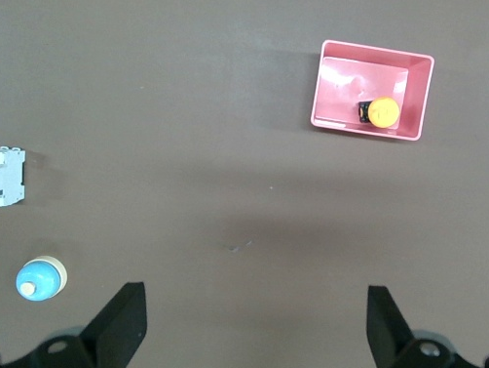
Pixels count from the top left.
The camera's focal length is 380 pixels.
[request] Is the pink bin at [357, 72] closer to the left or right edge of the photo?
[reply] Right
[request] Would cropping away the left half of the photo leave the pink bin at [357, 72] in it?
[reply] Yes
